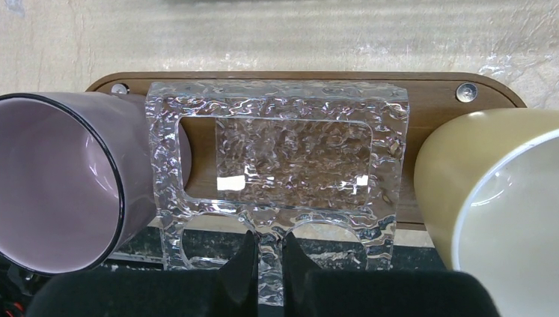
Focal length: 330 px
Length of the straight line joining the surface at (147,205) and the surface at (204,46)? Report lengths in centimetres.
Approximately 12.6 centimetres
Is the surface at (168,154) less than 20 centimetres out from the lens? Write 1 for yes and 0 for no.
1
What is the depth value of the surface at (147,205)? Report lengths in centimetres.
Approximately 16.3 centimetres
